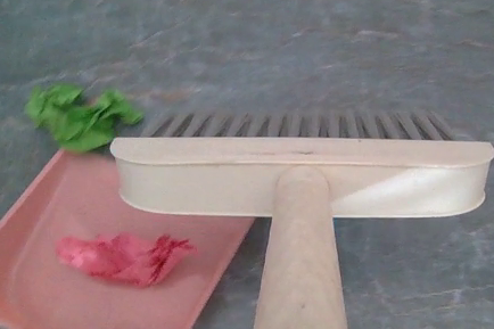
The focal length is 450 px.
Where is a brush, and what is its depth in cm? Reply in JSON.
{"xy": [304, 180], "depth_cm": 15.8}
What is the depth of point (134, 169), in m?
0.173
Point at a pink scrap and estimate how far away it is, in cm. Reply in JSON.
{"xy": [122, 256], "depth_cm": 27.9}
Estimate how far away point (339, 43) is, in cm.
35.2
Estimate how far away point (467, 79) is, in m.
0.350
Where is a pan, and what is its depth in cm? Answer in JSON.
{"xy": [42, 301], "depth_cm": 28.6}
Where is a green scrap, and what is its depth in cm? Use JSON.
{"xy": [80, 115], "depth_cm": 30.2}
